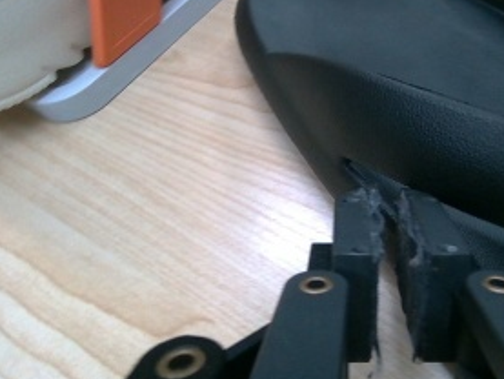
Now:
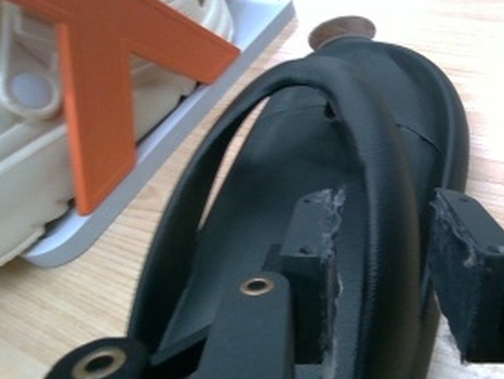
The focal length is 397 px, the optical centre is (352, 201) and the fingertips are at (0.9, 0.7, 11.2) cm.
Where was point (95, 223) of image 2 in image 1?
[113, 79]
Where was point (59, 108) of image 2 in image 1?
out of view
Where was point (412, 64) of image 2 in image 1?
out of view
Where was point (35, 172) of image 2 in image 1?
[47, 2]
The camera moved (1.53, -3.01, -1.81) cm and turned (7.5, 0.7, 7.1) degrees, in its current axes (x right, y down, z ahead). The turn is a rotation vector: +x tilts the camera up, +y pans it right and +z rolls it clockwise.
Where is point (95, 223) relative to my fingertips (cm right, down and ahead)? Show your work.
Match in image 1: (113, 79)
Lens distortion: small
Corrected for the turn = (113, 79) rotated by (-7.5, -0.7, -7.1) degrees = (103, 163)
Shift in y = 163 - 223 = -60 px
Pixels from centre = 163 - 201 = -38 px
Depth = (focal length * move down - pixels from centre * move ahead) / shift = (397 * (-3.01) - (-38) * (-1.81)) / (-60) = (-1194.97 - 68.78) / (-60) = -1263.75 / (-60) = 21.1 cm
Right of the camera = (x - centre x) * depth / focal length = (95 - 352) * 21.1 / 397 = -13.7 cm
Down from the camera = (y - centre y) * depth / focal length = (223 - 201) * 21.1 / 397 = 1.2 cm
Offset = (right, down, depth) - fingertips = (-13.7, 1.2, 21.1) - (0.9, 0.7, 11.2) = (-14.6, 0.5, 9.9) cm
If I closed now, would that point be between the fingertips? no
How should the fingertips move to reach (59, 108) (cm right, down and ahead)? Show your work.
Match in image 1: out of view, so can't triangulate
Estimated depth ~ 18.8 cm
Right of the camera ~ -14.0 cm
Down from the camera ~ -4.5 cm
Offset = (right, down, depth) - fingertips = (-14.0, -4.5, 18.8) - (0.9, 0.7, 11.2) = (-14.9, -5.2, 7.6) cm
If I closed now, would that point be between the fingertips? no
